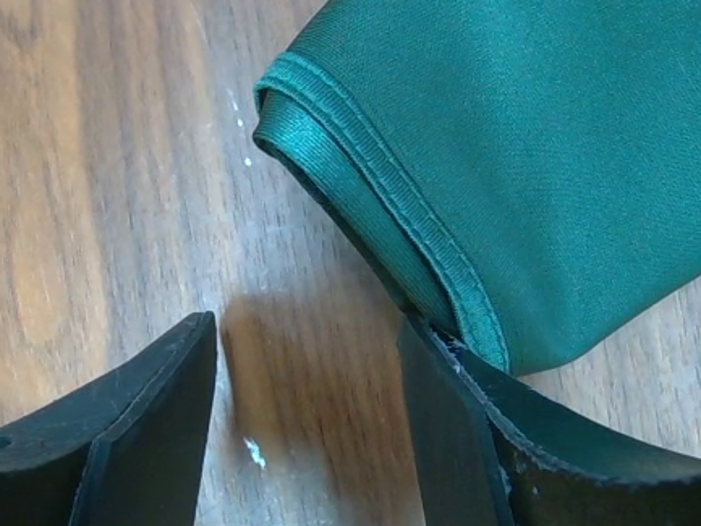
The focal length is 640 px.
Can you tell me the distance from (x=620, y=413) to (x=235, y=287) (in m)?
0.096

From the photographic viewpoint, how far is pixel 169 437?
10.1cm

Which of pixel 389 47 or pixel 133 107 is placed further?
pixel 133 107

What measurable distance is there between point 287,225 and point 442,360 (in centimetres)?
6.1

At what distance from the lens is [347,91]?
0.111m

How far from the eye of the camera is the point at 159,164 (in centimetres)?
16.1

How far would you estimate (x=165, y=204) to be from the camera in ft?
0.529

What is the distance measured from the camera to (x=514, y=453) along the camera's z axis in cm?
7.1

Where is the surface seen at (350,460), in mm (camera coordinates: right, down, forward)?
(0, 49, 158)

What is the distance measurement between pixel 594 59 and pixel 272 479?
0.396 feet

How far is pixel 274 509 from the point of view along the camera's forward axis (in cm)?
16.1

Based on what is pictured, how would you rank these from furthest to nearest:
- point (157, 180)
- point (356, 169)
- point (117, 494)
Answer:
point (157, 180) → point (356, 169) → point (117, 494)

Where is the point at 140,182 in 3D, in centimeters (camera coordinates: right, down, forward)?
(-5.5, -2.1, 16.2)

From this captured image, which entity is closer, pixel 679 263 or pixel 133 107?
pixel 679 263

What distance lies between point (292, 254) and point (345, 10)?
0.063 metres

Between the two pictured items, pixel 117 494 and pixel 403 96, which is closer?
pixel 117 494

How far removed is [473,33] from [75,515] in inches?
3.95

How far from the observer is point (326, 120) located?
0.110 meters

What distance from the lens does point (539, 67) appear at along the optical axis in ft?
0.397

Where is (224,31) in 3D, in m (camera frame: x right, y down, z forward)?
(-0.032, -0.059, 0.158)

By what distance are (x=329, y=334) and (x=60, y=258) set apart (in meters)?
0.075

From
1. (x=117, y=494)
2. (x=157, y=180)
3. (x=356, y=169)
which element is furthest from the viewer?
(x=157, y=180)

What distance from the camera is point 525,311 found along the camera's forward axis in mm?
126
